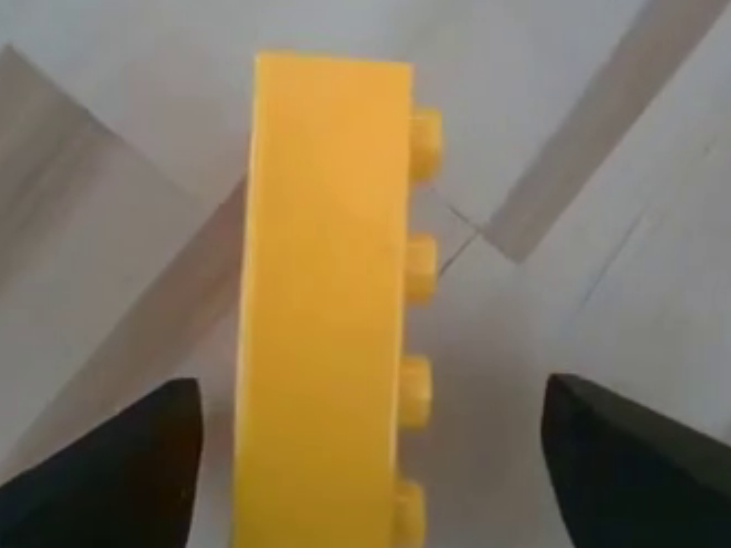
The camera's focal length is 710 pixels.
Is the block at pixel (330, 330) at a distance of less than 20 mm from the tips of the gripper fingers? True or false?

false

